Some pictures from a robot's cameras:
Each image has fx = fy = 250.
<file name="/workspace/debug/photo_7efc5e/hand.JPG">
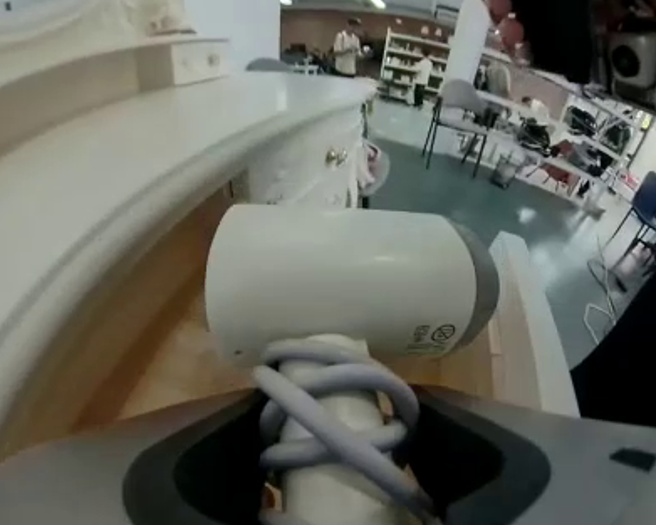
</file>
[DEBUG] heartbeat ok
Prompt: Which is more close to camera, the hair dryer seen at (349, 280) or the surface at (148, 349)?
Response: The hair dryer seen at (349, 280)

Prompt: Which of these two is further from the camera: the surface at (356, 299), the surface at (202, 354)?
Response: The surface at (202, 354)

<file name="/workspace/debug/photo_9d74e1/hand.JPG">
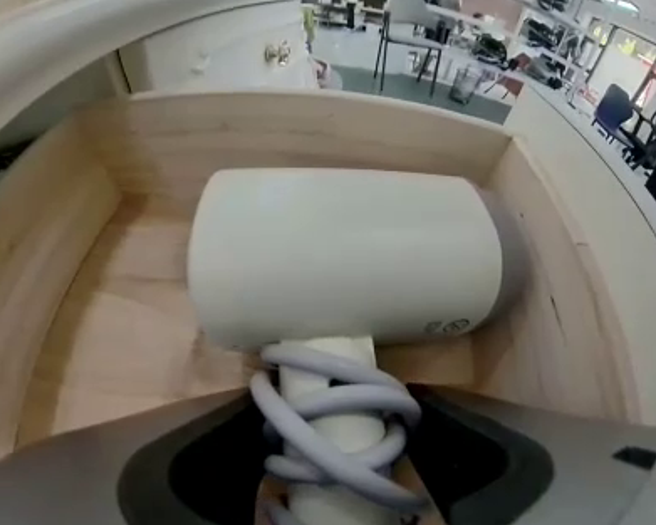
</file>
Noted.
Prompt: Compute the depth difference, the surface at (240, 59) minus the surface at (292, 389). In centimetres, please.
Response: 12.0 centimeters

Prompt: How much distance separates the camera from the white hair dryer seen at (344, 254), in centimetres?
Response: 8.0 centimeters

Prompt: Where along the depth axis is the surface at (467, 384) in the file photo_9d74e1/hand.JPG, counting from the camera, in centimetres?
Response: 10.5 centimeters

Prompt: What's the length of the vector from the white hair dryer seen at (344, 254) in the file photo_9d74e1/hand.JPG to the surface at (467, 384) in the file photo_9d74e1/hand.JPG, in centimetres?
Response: 9.1 centimeters

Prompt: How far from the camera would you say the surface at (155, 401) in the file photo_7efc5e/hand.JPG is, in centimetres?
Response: 15.4 centimeters

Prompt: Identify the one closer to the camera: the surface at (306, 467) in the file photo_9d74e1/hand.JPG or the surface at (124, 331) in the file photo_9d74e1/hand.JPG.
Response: The surface at (306, 467) in the file photo_9d74e1/hand.JPG

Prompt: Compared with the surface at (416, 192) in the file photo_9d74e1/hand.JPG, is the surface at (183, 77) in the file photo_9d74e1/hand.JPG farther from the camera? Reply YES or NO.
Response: YES

